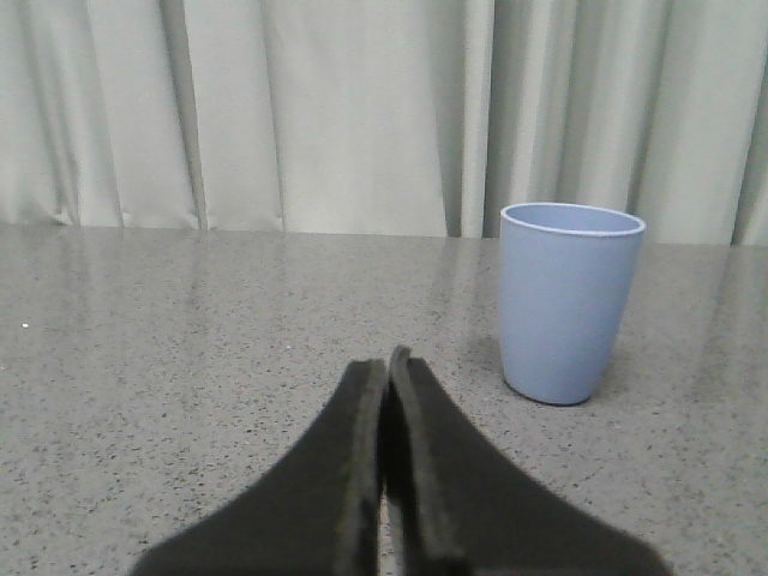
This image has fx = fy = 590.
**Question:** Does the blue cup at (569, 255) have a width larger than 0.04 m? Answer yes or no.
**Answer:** yes

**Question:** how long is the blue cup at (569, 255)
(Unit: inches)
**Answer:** 4.8 in, roughly.

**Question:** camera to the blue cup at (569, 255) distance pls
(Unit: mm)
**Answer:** The camera is 303 mm from the blue cup at (569, 255).

